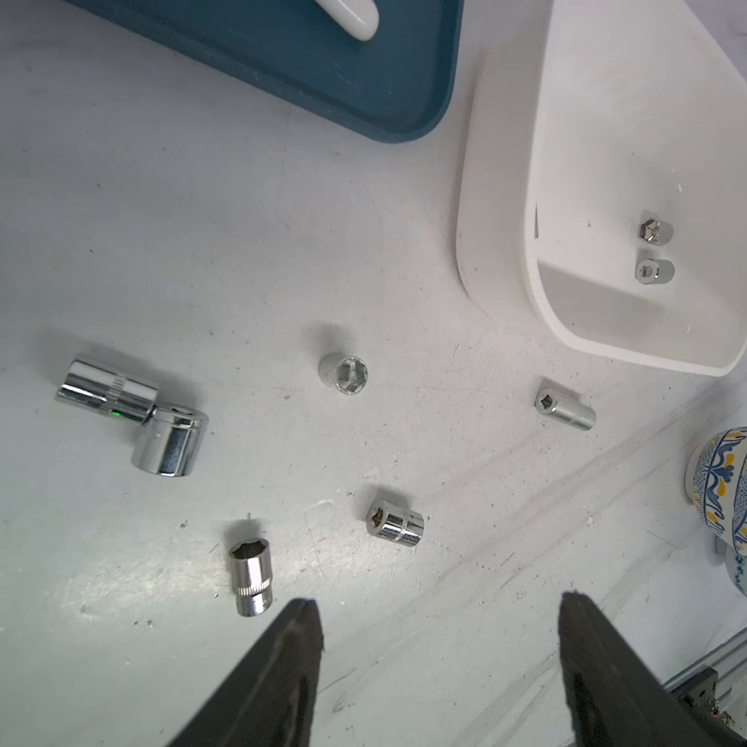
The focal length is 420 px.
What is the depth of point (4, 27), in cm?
12.1
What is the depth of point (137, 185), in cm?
14.3
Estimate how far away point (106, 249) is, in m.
0.141
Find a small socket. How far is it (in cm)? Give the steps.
Pixel: (393, 522)
Endpoints: (367, 514), (423, 531)
Size in the image = sqrt((423 - 367)**2 + (531 - 514)**2) = 59 px
True size ~ 3.0 cm
Depth = focal length * true size / size in the image = 420 * 3.0 / 59 = 21.4 cm
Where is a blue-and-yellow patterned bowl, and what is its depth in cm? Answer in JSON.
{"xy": [733, 478], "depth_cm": 36.2}
